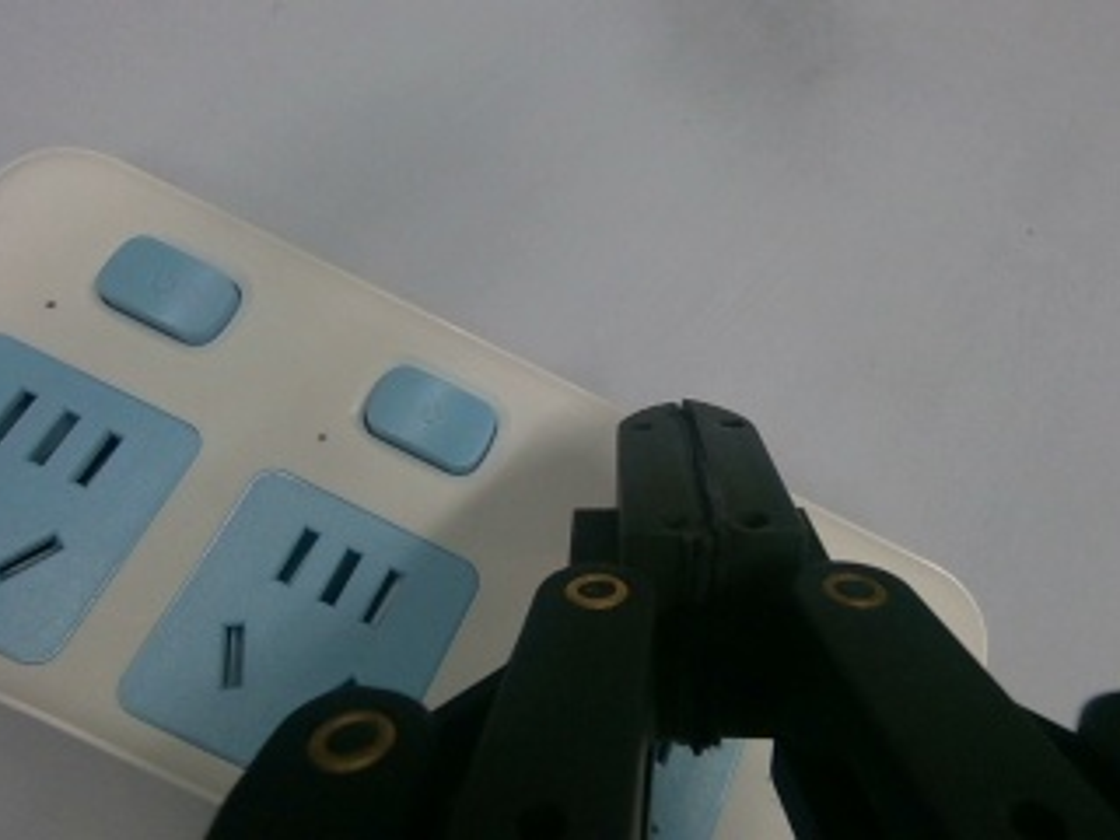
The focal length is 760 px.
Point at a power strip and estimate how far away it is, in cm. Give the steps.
Pixel: (215, 467)
Opposite edges: (79, 737), (311, 259)
Size in the image = √((311 − 79)² + (737 − 259)²) = 531 px
Actual size ≈ 7.0 cm
Distance = focal length × actual size ÷ size in the image = 760 × 7.0 ÷ 531 = 10.0 cm
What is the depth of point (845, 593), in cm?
7.3
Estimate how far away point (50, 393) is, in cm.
10.2
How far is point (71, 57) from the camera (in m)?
0.150
